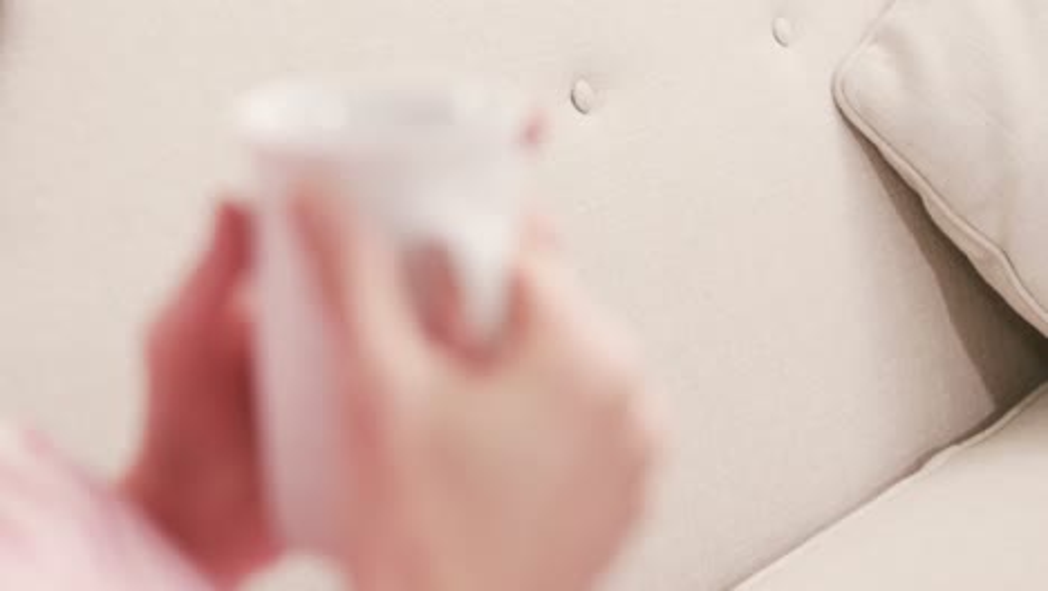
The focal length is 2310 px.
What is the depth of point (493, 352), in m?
0.628
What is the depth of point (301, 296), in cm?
62.5
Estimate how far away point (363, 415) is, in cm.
60.7
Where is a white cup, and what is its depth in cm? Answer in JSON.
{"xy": [408, 200], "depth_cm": 60.5}
